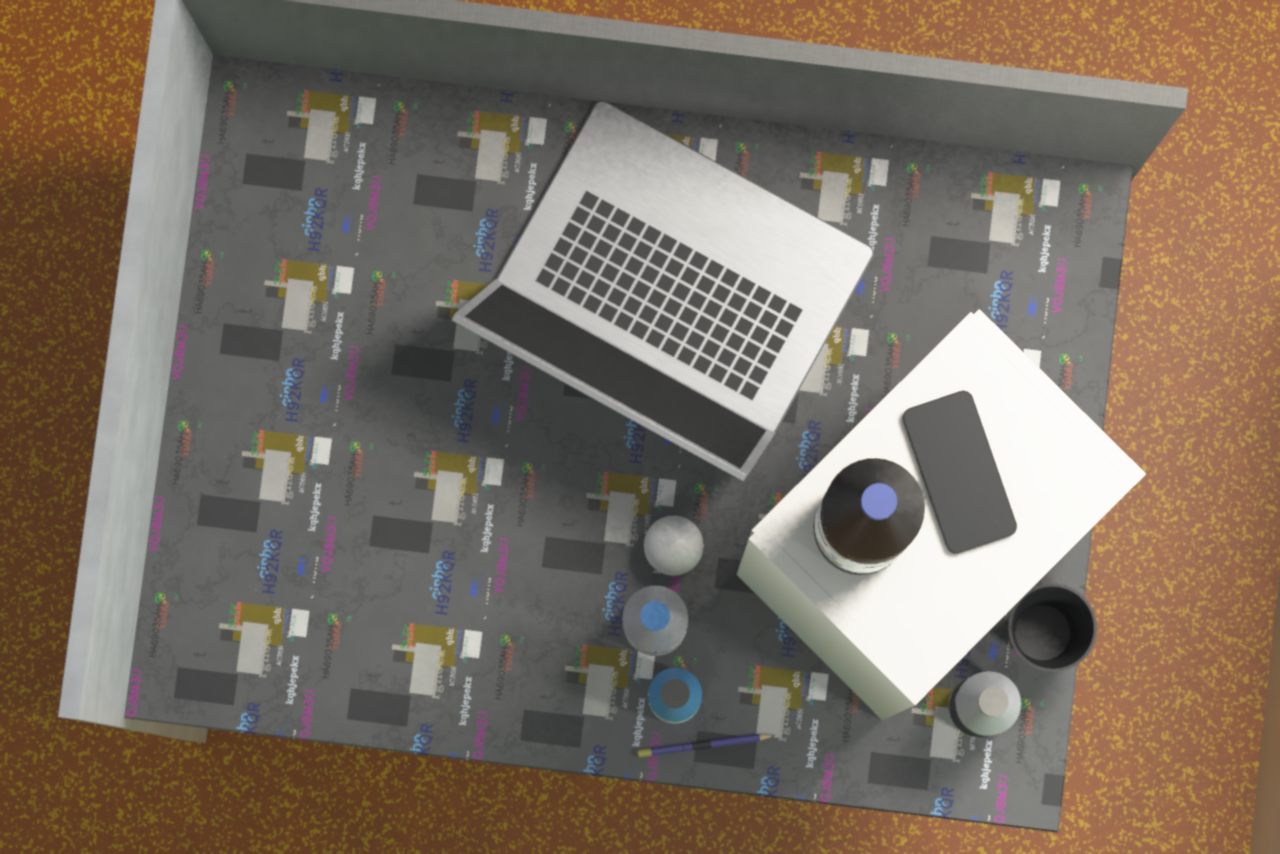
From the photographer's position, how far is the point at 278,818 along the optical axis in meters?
5.082

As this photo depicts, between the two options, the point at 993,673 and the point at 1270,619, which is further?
the point at 1270,619

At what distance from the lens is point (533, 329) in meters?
4.215

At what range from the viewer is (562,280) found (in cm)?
432.5

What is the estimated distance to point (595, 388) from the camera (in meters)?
4.128

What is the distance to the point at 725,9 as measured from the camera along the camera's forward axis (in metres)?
5.180

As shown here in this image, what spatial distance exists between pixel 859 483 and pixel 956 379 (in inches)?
12.36

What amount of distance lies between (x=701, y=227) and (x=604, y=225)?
0.103 meters

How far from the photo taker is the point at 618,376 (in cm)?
421.0

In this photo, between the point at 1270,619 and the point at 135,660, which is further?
the point at 1270,619

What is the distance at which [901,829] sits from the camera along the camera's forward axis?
5.078 metres

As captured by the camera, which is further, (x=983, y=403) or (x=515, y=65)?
(x=515, y=65)

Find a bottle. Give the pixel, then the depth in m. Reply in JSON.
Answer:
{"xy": [655, 620], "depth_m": 4.126}

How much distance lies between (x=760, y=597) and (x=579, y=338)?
1.092ft

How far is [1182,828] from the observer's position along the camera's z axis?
16.658ft

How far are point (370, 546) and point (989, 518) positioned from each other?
82.1 centimetres

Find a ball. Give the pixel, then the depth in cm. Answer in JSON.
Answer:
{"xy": [673, 545], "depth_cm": 424.7}

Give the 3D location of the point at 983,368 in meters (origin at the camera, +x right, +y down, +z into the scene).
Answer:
(0.318, -0.054, 3.782)

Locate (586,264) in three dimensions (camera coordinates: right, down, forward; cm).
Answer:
(-5.7, -17.2, 432.6)
